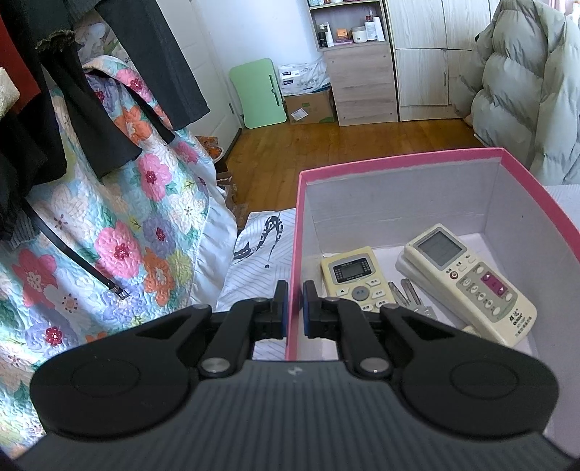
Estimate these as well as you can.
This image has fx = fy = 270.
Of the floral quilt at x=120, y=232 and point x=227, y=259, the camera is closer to the floral quilt at x=120, y=232.
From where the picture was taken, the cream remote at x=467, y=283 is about 0.19 m away.
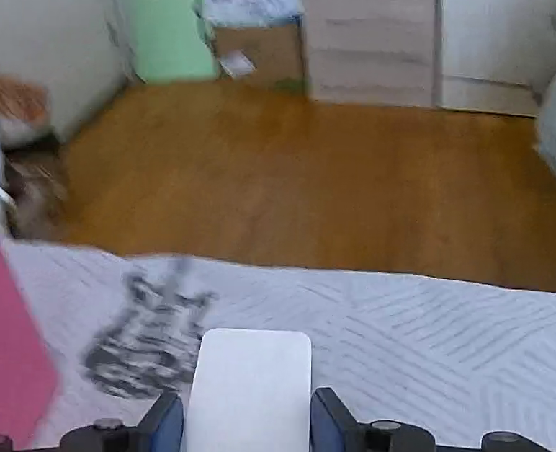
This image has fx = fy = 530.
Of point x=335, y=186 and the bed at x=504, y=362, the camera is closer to the bed at x=504, y=362.
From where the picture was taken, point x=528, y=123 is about 1.70 m away.
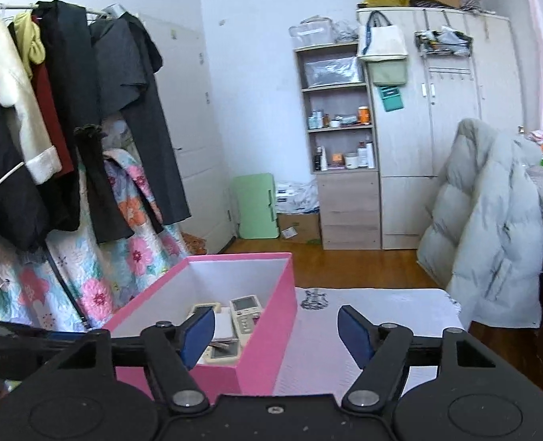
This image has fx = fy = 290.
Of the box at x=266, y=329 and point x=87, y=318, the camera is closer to the box at x=266, y=329.
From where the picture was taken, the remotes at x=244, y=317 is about 0.45 m away.
